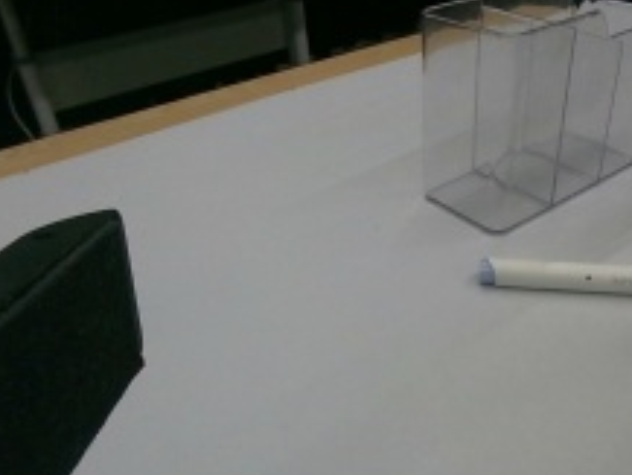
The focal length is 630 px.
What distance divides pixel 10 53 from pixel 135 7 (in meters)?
0.532

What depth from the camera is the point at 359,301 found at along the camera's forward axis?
287 mm

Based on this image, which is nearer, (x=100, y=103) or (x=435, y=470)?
(x=435, y=470)

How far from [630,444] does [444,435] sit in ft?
0.211

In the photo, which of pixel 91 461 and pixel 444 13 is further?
pixel 444 13

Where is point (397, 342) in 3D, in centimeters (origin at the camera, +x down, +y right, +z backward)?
(4.4, 3.5, -26.1)

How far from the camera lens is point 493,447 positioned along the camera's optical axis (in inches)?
8.27

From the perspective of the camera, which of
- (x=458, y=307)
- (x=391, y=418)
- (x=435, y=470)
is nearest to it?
(x=435, y=470)

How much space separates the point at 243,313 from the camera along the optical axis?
11.44 inches

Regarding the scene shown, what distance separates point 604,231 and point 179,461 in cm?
22.8

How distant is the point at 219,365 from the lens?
0.263 m

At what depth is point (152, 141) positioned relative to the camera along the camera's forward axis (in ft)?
1.532

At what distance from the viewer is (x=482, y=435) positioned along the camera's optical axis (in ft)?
0.707

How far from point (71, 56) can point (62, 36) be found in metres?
0.306

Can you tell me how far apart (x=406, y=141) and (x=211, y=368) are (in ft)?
0.735

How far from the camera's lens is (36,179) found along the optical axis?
0.434 m

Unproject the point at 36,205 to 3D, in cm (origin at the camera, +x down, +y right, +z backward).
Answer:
(-1.9, -16.5, -40.1)

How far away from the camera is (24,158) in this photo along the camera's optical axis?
506 mm

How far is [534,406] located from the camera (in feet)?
0.731

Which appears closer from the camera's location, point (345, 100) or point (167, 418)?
point (167, 418)

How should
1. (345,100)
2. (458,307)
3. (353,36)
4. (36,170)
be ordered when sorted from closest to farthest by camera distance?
(458,307)
(36,170)
(345,100)
(353,36)

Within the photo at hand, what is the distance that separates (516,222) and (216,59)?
1758 mm

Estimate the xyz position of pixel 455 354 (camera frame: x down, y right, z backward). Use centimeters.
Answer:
(4.7, 5.7, -25.1)
